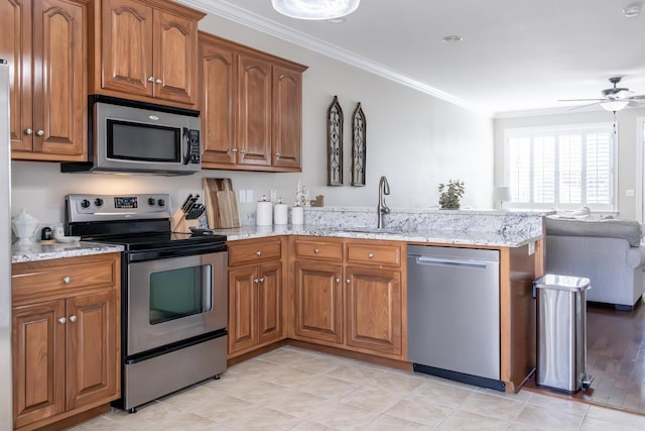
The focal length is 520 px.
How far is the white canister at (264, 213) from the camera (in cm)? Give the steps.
Edges: (264, 200), (264, 226)
True span ≈ 21.3 cm
Apparent span = 226 − 200 = 26 px
Depth = focal length × true span ÷ apparent span = 520 × 21.3 ÷ 26 = 426.0 cm
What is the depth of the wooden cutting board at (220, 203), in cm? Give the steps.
Edges: (217, 177), (224, 229)
True span ≈ 39.6 cm
Apparent span = √((224 − 217)² + (229 − 177)²) = 52 px
Depth = focal length × true span ÷ apparent span = 520 × 39.6 ÷ 52 = 396.0 cm
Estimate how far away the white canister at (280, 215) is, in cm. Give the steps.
Edges: (281, 203), (281, 225)
True span ≈ 18.7 cm
Apparent span = 225 − 203 = 22 px
Depth = focal length × true span ÷ apparent span = 520 × 18.7 ÷ 22 = 442.0 cm
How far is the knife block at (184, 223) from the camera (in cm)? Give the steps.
Edges: (170, 220), (198, 220)
True span ≈ 19.1 cm
Apparent span = 198 − 170 = 28 px
Depth = focal length × true span ÷ apparent span = 520 × 19.1 ÷ 28 = 354.7 cm
